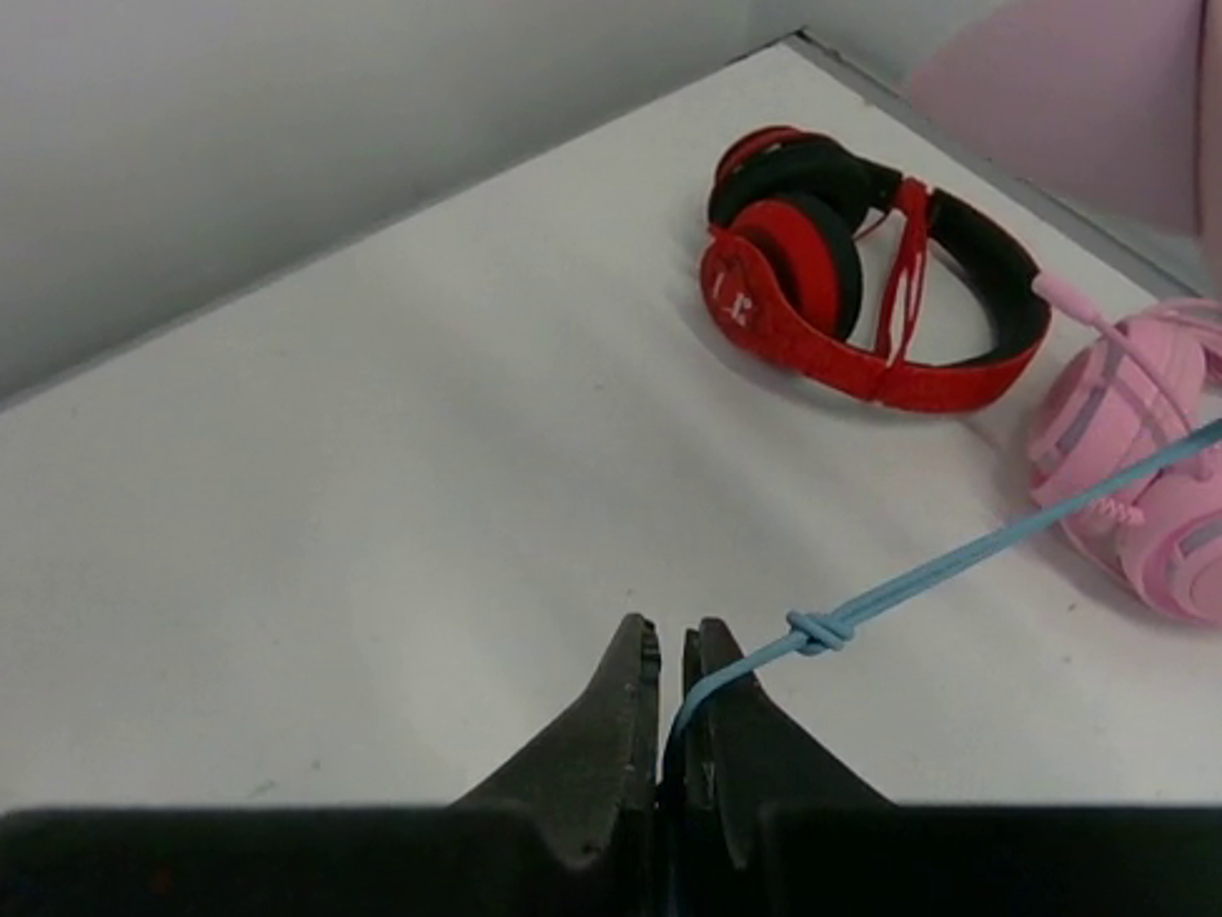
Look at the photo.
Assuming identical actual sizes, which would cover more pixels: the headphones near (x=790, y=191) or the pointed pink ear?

the pointed pink ear

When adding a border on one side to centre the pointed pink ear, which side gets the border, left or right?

right

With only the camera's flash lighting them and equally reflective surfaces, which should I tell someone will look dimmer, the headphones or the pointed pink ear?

the headphones

